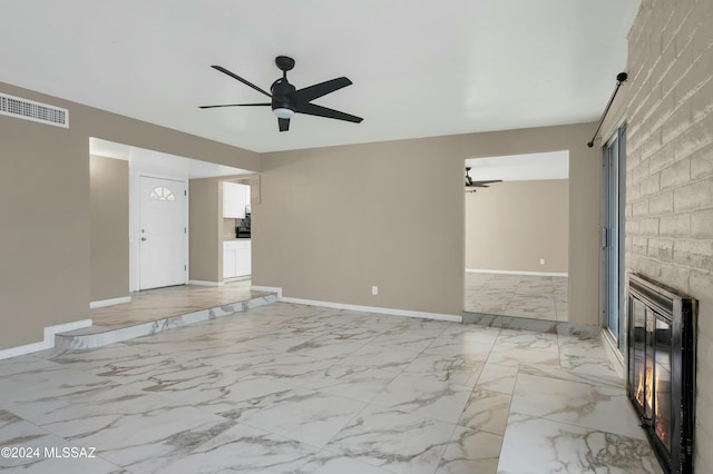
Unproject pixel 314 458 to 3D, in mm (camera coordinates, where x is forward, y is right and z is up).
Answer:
(1994, -218, -1161)

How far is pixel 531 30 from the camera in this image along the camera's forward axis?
249 cm

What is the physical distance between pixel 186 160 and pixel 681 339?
5.50 m

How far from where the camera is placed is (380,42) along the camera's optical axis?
8.66 ft

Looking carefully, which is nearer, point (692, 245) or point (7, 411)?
point (692, 245)

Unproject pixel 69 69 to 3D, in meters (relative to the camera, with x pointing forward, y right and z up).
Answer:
(3.13, -2.35, 1.38)

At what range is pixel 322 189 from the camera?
233 inches

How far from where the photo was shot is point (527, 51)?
276cm

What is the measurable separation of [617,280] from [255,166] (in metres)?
5.20

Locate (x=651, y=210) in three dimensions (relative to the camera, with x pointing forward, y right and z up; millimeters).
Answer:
(1833, 1415, 126)

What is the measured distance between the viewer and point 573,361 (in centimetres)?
351

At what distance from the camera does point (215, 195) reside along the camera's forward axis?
7203 millimetres

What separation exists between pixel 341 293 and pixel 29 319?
3595 millimetres

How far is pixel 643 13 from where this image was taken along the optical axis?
2.06 meters

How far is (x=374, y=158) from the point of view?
5488 mm

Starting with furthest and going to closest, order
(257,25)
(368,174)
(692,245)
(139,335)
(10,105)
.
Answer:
(368,174)
(139,335)
(10,105)
(257,25)
(692,245)

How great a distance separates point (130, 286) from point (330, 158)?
4056 millimetres

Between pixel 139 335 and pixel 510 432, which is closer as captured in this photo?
pixel 510 432

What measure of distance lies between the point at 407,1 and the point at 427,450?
8.24ft

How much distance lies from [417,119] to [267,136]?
210cm

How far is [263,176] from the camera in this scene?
6406 mm

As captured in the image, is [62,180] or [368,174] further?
[368,174]

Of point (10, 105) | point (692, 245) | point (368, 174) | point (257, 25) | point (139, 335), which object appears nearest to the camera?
point (692, 245)
